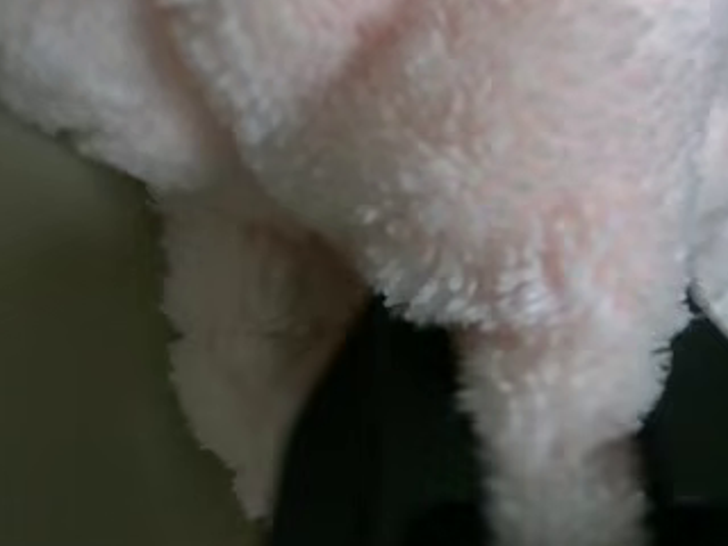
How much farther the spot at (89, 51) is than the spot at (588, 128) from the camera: 0.9 inches.
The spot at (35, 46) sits 3.2 inches from the camera.
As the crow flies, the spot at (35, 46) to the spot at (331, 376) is 1.7 inches.
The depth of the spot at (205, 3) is 2.5 inches.
